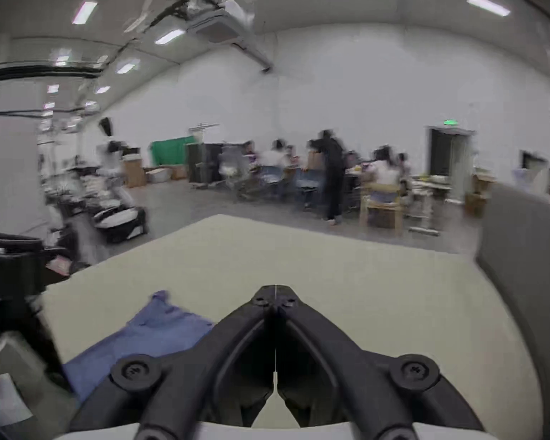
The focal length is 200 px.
lens-to-point at [112, 198] distance - 2.6 m
lens-to-point at [426, 120] distance - 4.1 m
lens-to-point at [434, 143] distance - 4.4 m
lens-to-point at [310, 181] distance - 3.1 m
lens-to-point at [364, 217] distance - 2.8 m
lens-to-point at [129, 75] distance - 6.1 m
range the point at [434, 143] to the point at [426, 120] - 0.8 m
